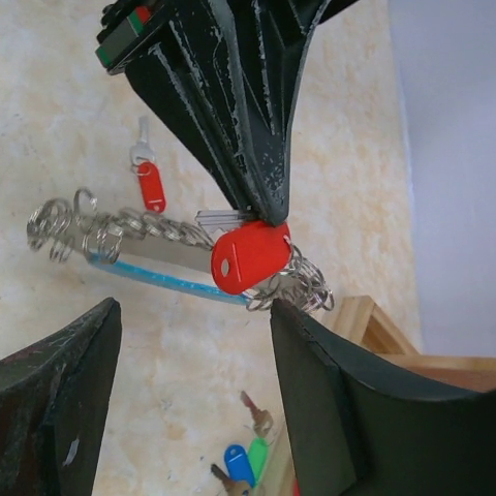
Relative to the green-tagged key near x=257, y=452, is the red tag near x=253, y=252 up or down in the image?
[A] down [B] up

B

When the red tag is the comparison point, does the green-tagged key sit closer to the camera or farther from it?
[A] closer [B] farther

B

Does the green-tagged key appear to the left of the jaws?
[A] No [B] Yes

A

